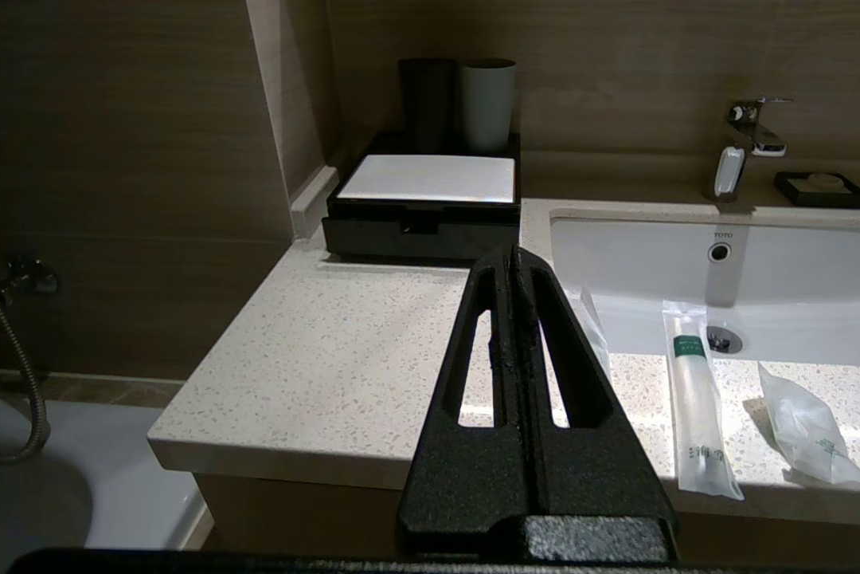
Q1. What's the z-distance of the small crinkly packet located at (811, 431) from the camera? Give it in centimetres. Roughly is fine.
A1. 35 centimetres

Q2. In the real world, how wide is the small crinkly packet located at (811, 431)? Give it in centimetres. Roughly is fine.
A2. 4 centimetres

